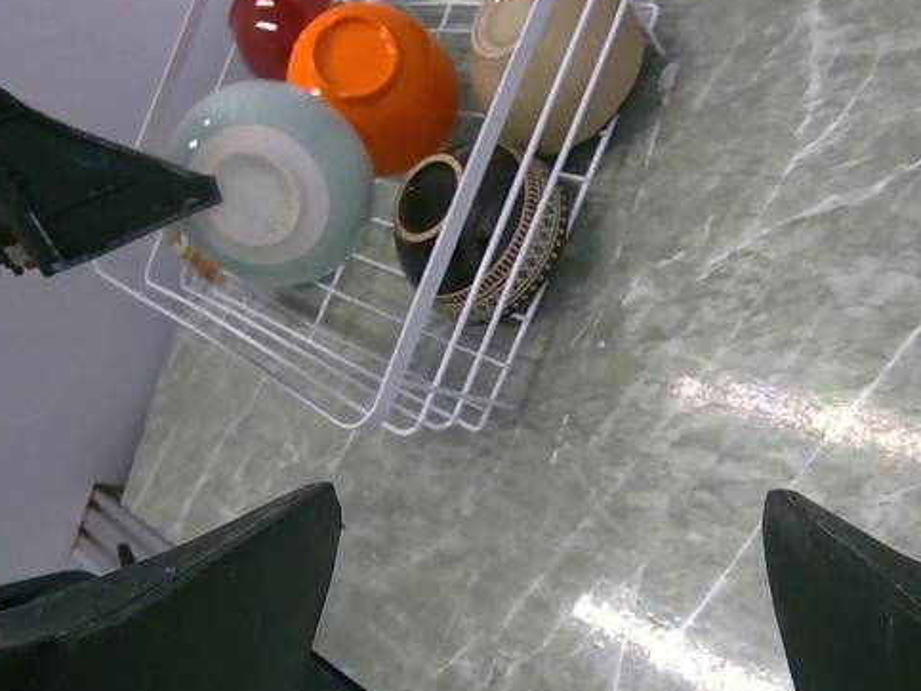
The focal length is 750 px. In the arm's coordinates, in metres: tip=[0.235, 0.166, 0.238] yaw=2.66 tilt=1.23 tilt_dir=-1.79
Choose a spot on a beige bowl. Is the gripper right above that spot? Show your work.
Beige bowl: at (502, 14)
Spot straight below the gripper: (874, 568)
Offset right in the picture ≈ -0.149 m
Offset up in the picture ≈ 0.309 m
Picture right, in the arm's axes = (cos(yaw), sin(yaw)) = (cos(2.66), sin(2.66)) = (-0.886, 0.463)
Picture up, in the arm's axes = (-sin(yaw), cos(yaw)) = (-0.463, -0.886)
Move = offset right × picture right + offset up × picture up = -0.149 × (-0.886, 0.463) + 0.309 × (-0.463, -0.886) = (-0.011, -0.343) m
Goal = tip + move = (0.235, 0.166) + (-0.011, -0.343) = (0.224, -0.177) m
Distance to move = √((-0.011)² + (-0.343)²) = 0.343 m
Lined up (within 0.02 m)? 0.343 ≥ 0.02, so no
